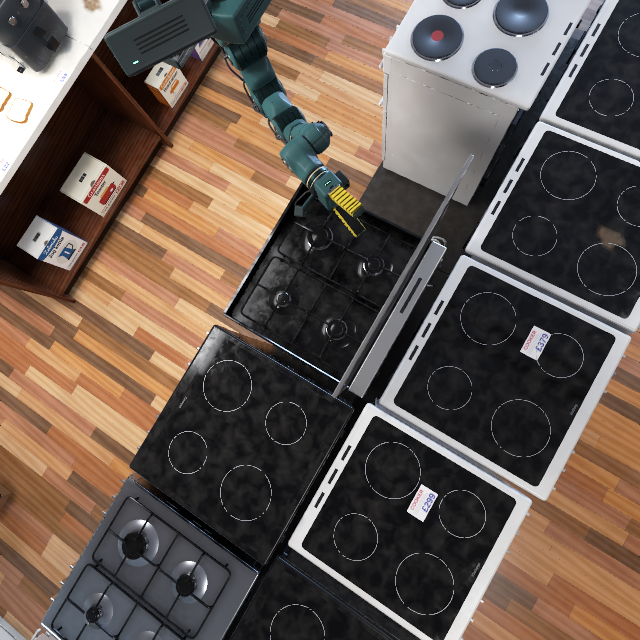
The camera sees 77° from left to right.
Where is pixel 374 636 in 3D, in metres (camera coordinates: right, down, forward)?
(0.172, 0.998, 1.257)

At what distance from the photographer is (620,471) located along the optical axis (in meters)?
2.07

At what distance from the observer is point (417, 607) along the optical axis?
1.25 metres

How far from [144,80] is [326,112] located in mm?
1247

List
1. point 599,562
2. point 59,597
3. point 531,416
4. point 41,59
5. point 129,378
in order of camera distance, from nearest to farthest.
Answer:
point 531,416
point 59,597
point 41,59
point 599,562
point 129,378

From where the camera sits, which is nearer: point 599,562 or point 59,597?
point 59,597

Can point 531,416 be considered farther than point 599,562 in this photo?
No

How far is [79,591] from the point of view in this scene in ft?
4.71

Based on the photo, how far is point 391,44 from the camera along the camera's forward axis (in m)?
1.56

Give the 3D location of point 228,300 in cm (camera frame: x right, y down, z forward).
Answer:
(-57.5, -12.3, 250.8)

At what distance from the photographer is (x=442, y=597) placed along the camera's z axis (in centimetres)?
124.7

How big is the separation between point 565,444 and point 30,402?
2.98 m

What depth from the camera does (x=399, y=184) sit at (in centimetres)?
240.9

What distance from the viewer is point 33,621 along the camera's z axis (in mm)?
2376

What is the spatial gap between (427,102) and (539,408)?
1305 mm

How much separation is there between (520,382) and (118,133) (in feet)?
9.17

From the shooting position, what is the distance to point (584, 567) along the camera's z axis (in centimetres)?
202.8

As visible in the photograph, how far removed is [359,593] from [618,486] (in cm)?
161.5

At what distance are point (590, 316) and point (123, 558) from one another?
1.84 meters

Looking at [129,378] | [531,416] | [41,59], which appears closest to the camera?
[531,416]

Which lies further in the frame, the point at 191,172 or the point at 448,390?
the point at 191,172

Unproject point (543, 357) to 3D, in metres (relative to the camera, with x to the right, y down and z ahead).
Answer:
(0.734, 0.123, 1.311)

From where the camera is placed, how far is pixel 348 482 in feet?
4.39
